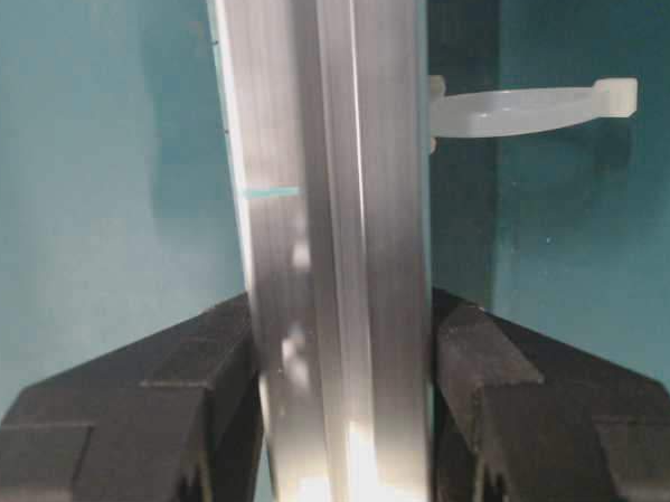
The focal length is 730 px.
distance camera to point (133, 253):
18.5 cm
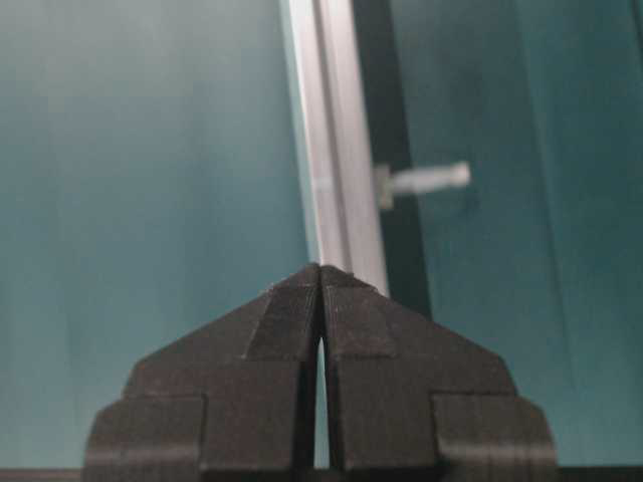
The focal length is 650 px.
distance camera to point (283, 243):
36.0 cm
